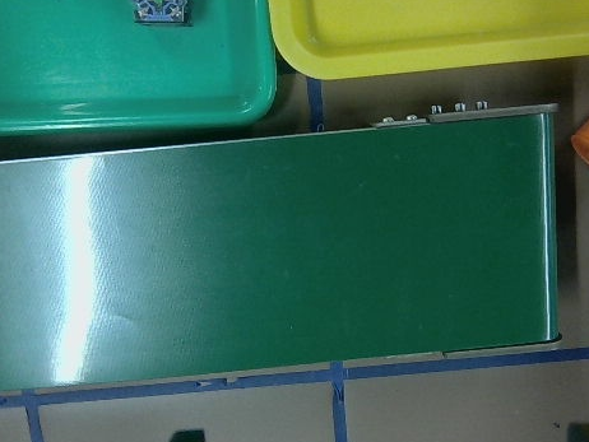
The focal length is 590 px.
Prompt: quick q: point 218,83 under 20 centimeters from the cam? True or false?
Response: false

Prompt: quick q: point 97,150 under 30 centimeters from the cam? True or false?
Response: false

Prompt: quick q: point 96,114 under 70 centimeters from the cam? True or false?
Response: true

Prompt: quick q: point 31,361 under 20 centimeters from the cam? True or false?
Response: false

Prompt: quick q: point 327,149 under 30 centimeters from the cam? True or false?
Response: false

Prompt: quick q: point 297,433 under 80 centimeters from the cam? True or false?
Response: true

